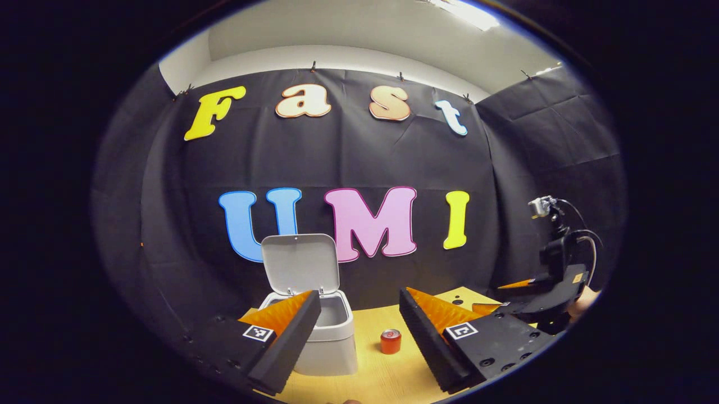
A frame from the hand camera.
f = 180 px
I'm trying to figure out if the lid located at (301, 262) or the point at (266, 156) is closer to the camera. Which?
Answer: The lid located at (301, 262).
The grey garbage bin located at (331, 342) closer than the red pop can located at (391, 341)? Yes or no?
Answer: Yes.
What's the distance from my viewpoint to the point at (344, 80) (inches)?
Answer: 26.3 inches.
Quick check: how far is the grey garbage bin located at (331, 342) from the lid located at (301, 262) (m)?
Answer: 0.244 meters.
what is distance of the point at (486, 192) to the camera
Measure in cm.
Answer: 78.3 centimeters.
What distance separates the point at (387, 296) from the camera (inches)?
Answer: 28.9 inches.
